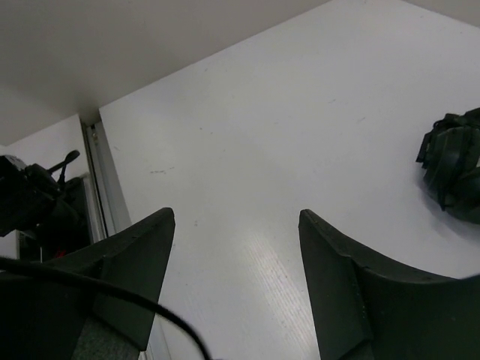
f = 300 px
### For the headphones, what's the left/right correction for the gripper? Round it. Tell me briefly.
That's 22 cm to the right.

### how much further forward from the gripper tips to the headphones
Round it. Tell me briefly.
About 14 cm.

